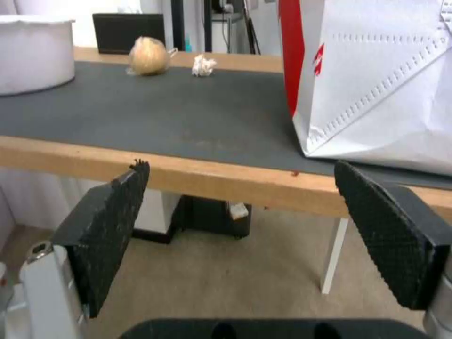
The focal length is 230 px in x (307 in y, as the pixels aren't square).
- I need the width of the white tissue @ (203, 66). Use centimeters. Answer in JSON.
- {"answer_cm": 4.4}
